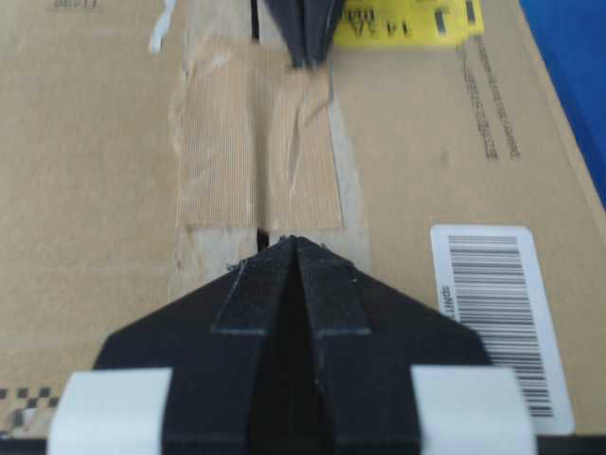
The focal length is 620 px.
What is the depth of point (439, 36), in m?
0.227
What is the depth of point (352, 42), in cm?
22.1
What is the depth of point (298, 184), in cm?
18.9
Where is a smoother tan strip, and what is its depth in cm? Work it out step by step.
Pixel: (258, 161)
Endpoints: (183, 132), (331, 138)
Apparent size = √((331 - 183)² + (138 - 132)²) = 148 px
True size ≈ 4.8 cm
Distance from the camera = focal length × true size / apparent size = 620 × 4.8 / 148 = 20.1 cm
